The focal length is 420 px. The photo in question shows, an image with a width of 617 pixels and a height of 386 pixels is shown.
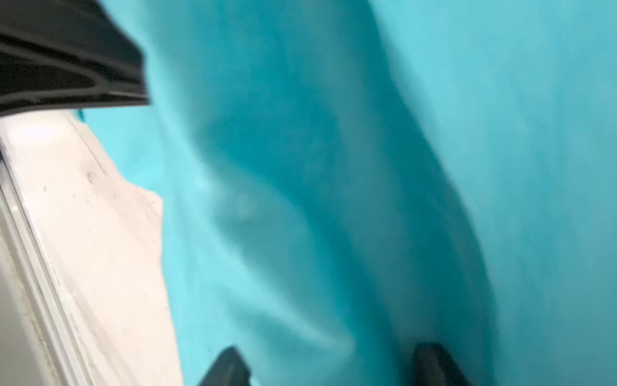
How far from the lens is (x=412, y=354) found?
9.1cm

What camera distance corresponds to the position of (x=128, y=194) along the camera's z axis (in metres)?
0.216

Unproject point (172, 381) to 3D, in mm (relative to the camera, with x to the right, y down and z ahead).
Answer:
(-67, 86, 233)

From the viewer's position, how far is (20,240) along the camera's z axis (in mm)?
348

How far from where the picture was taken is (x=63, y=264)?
0.978 ft

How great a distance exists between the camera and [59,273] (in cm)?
30.7

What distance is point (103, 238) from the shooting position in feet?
0.810

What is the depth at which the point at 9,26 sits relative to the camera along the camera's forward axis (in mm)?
68

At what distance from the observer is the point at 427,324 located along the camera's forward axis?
0.091m

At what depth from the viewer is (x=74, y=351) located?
32.2 cm
